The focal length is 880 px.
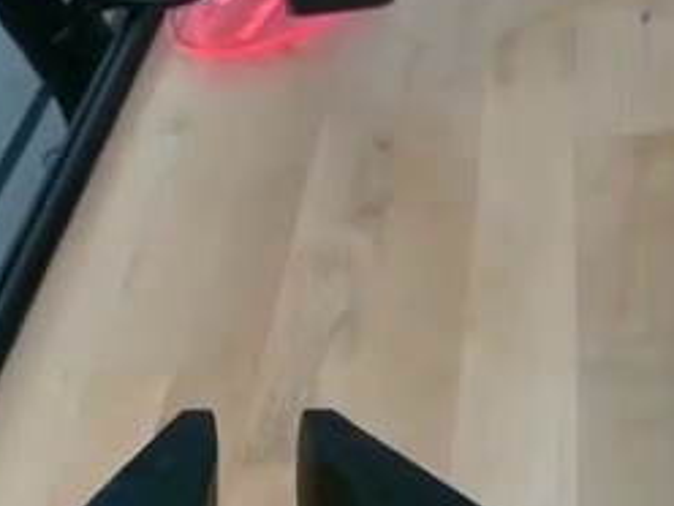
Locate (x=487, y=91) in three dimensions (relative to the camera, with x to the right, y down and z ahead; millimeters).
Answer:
(80, -89, 516)

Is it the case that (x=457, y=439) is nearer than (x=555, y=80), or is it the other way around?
(x=457, y=439)

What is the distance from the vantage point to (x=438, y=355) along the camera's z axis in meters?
0.401

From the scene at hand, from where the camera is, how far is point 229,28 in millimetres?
647

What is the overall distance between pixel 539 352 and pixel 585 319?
24 millimetres

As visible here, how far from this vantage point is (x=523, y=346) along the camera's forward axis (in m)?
0.392

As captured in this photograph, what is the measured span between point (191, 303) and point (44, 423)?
10.0cm

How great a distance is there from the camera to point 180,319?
46.0cm

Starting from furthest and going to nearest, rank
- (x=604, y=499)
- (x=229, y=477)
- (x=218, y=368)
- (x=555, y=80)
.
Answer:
(x=555, y=80)
(x=218, y=368)
(x=229, y=477)
(x=604, y=499)

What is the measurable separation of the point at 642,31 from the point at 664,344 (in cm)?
20.8

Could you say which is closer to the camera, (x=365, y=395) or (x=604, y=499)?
(x=604, y=499)

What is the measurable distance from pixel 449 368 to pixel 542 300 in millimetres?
51

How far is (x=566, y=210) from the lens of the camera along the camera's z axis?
1.439 ft

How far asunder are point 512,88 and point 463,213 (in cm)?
9.4

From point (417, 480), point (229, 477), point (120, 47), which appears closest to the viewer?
point (417, 480)

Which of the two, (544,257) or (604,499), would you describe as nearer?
(604,499)

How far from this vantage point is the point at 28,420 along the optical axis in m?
0.440

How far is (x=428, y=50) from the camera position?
0.557 meters

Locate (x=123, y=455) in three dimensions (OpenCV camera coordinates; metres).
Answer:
(-0.103, 0.097, 0.408)

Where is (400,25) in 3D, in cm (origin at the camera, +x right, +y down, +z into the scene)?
(3.7, -14.4, 58.5)

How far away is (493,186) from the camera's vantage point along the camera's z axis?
1.516 ft

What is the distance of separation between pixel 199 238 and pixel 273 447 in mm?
155

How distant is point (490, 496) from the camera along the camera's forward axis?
34.9cm
